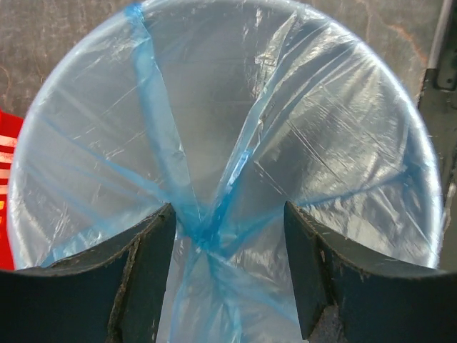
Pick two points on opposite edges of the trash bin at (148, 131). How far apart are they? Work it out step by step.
Real size ≈ 23.5 cm
Edges: (11, 171), (436, 171)
Size in the image = 436 - 11 = 425 px
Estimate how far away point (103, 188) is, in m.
0.176
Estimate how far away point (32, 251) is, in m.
0.166
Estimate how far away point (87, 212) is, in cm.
17.3
